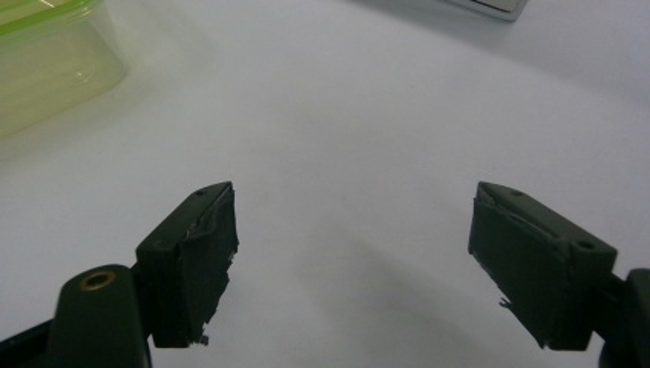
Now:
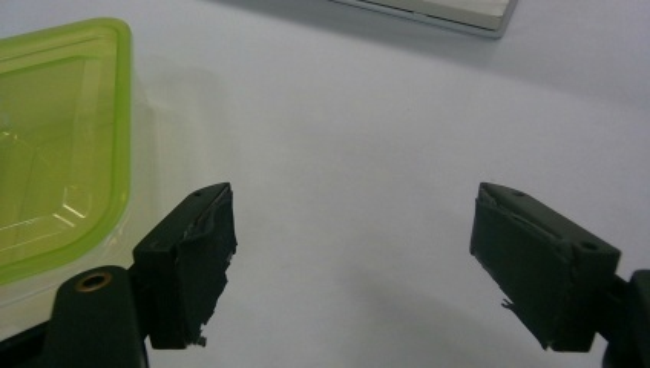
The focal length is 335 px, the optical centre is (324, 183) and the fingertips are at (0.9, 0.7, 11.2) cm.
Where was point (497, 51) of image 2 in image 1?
[510, 34]
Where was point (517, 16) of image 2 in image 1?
[533, 0]
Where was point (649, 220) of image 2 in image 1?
[649, 221]
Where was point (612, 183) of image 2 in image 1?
[614, 181]
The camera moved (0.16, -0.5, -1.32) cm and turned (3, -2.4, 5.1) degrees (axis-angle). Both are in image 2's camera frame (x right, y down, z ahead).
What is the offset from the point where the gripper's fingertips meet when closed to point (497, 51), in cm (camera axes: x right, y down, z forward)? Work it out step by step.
In image 1: (510, 34)
Lens distortion: small
With the camera's turn undone = (510, 34) rotated by (-3, 2.4, -5.1) degrees = (511, 35)
Disparity in y = 35 - 51 = -16 px
Pixels from centre = 35 - 183 = -148 px
Depth = (focal length · move down - pixels from centre · move ahead) / disparity = (335 · (-0.5) - (-148) · (-1.32)) / (-16) = (-167.5 - 195.36) / (-16) = -362.86 / (-16) = 22.7 cm
Right of the camera ≈ 11.9 cm
Down from the camera ≈ -9.1 cm
Offset = (right, down, depth) - fingertips = (11.9, -9.1, 22.7) - (0.9, 0.7, 11.2) = (11.0, -9.8, 11.5) cm
Between the fingers? no
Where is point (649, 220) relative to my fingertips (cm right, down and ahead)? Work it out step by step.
In image 1: (649, 221)
Lens distortion: small
With the camera's turn undone = (649, 221) rotated by (-3, 2.4, -5.1) degrees = (682, 210)
Disparity in x = 682 - 649 = 33 px
Pixels from centre = 682 - 324 = 358 px
Depth = (focal length · move right - pixels from centre · move ahead) / disparity = (335 · 0.16 - 358 · (-1.32)) / 33 = (53.6 - (-472.56)) / 33 = 526.16 / 33 = 15.9 cm
Right of the camera ≈ 15.6 cm
Down from the camera ≈ 1.8 cm
Offset = (right, down, depth) - fingertips = (15.6, 1.8, 15.9) - (0.9, 0.7, 11.2) = (14.7, 1.1, 4.7) cm
Between the fingers? no
